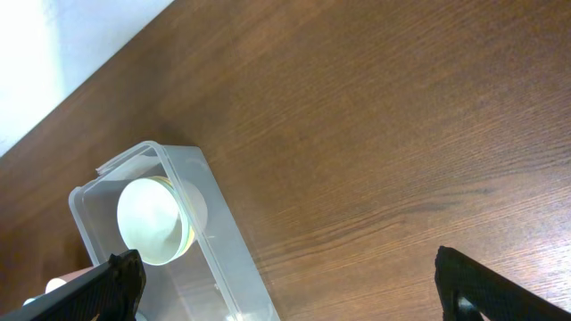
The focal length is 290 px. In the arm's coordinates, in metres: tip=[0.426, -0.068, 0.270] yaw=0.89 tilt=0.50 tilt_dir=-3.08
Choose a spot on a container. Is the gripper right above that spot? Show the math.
Container: pixel (207, 286)
Where the gripper would land: (362, 173)
Gap right in the picture ≈ -0.233 m
Gap up in the picture ≈ -0.192 m
Picture right, in the arm's axes = (cos(yaw), sin(yaw)) = (cos(0.89), sin(0.89)) = (0.629, 0.777)
Picture up, in the arm's axes = (-sin(yaw), cos(yaw)) = (-0.777, 0.629)
Move = gap right * picture right + gap up * picture up = -0.233 * (0.629, 0.777) + (-0.192) * (-0.777, 0.629) = (0.003, -0.302) m
New position = tip + move = (0.426, -0.068) + (0.003, -0.302) = (0.429, -0.370) m
Distance to move = sqrt(0.003^2 + (-0.302)^2) = 0.302 m
Lined up (within 0.02 m)? 0.302 >= 0.02, so no
